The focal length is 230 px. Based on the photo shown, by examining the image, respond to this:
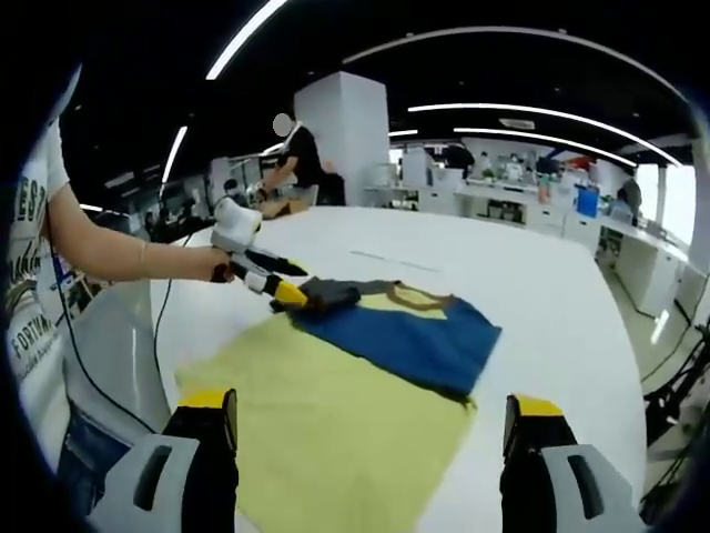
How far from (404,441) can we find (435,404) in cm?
5.6

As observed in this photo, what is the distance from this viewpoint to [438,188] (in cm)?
225.8

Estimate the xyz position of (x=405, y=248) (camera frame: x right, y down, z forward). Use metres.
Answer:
(0.113, -0.104, 0.673)

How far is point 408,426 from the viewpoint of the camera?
0.204 metres

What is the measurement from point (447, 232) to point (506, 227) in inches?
12.22

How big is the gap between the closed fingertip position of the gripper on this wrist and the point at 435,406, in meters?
0.137

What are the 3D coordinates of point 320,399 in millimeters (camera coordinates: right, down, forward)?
(-54, 133, 246)

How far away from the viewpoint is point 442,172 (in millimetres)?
2237

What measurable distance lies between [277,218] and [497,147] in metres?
5.439

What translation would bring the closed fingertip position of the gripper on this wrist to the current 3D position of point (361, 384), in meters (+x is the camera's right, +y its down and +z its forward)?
(-0.018, 0.065, 0.135)

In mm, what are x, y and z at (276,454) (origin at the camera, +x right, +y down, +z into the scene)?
(-91, 173, 180)

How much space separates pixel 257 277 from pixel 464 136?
6.160 metres

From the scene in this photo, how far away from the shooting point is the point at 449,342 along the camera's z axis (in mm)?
307

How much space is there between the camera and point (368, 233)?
0.825m

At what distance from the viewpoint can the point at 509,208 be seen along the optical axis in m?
3.880

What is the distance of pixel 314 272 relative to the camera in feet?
1.869

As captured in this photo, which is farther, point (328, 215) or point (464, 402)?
point (328, 215)

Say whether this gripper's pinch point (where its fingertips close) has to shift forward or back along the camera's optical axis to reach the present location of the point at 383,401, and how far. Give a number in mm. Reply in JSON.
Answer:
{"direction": "forward", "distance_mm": 111}

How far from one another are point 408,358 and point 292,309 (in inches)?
8.98

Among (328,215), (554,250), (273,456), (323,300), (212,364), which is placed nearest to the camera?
(273,456)

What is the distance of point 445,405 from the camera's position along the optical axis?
0.221m

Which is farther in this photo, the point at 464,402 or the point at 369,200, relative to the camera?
the point at 369,200

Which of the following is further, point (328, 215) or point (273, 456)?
point (328, 215)

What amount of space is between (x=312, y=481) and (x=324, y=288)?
1.142ft

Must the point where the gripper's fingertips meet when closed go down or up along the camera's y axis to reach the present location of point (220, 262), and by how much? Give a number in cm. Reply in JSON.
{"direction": "up", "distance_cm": 8.9}

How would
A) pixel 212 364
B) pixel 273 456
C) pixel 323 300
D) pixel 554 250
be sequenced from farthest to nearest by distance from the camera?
1. pixel 554 250
2. pixel 323 300
3. pixel 212 364
4. pixel 273 456

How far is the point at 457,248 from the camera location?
2.114ft
